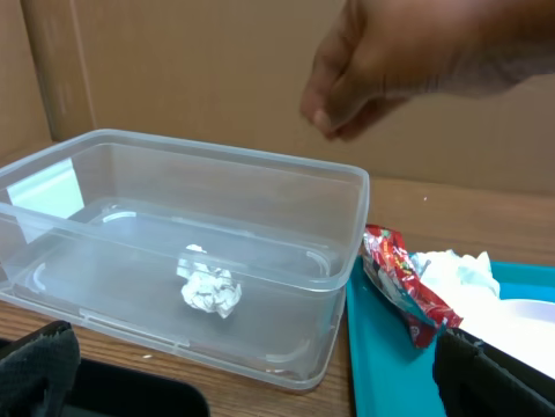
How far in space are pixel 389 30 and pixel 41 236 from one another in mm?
299

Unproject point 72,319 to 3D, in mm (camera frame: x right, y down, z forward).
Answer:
(-180, 97, 319)

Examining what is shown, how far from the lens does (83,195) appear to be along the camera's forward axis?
1.453 ft

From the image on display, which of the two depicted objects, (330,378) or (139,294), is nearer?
(330,378)

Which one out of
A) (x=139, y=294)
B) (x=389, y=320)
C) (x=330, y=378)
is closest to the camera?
(x=330, y=378)

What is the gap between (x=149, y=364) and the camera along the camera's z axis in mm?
285

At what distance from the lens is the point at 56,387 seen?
0.083 metres

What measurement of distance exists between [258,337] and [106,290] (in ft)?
0.459

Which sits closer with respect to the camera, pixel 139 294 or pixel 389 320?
pixel 139 294

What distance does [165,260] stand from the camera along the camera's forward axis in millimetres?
276

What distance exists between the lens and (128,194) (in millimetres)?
479

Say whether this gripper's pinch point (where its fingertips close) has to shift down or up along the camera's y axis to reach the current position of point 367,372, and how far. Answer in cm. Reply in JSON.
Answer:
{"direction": "down", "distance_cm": 9.1}

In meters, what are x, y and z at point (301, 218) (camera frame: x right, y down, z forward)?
(0.027, 0.012, 0.448)

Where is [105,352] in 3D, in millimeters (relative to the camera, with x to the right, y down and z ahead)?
(-137, 115, 291)

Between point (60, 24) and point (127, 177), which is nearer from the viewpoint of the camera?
point (127, 177)

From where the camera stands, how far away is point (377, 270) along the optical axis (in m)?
0.347

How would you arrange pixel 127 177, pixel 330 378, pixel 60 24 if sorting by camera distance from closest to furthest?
pixel 330 378 < pixel 127 177 < pixel 60 24

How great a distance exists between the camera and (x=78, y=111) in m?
0.668

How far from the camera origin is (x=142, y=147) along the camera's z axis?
17.14 inches

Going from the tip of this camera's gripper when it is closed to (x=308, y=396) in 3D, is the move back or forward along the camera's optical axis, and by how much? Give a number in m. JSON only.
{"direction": "forward", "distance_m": 0.174}

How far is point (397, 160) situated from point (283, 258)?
0.298 metres

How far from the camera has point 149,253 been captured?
0.272 m

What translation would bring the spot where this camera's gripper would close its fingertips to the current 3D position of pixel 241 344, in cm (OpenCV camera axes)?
(-2.4, 7.6, 20.8)

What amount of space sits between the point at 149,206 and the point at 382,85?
14.47 inches

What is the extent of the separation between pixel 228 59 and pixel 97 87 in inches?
9.73

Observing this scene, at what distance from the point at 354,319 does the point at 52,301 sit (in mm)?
273

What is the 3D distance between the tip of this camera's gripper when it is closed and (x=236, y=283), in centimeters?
18.0
